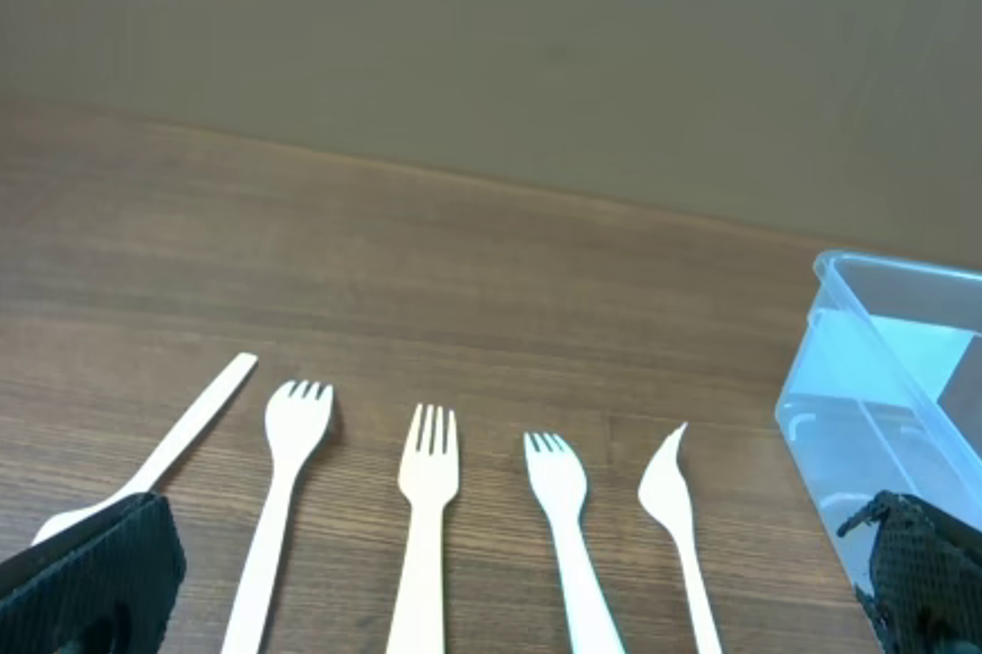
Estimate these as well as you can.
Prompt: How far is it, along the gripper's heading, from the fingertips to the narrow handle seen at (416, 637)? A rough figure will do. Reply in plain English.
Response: It's 10 centimetres.

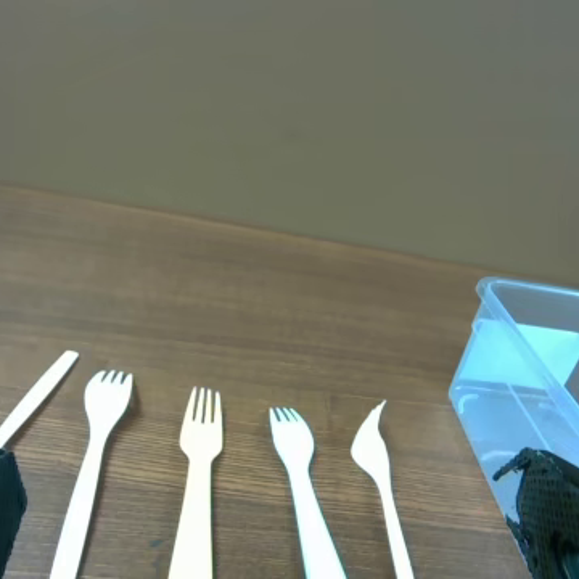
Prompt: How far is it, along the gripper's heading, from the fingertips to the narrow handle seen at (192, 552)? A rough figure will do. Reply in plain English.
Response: It's 10 centimetres.

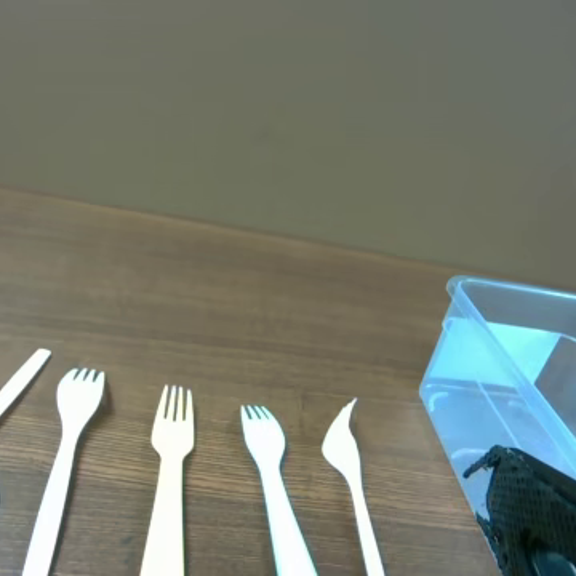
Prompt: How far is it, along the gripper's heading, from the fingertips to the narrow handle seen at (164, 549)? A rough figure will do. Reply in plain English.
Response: It's 10 centimetres.

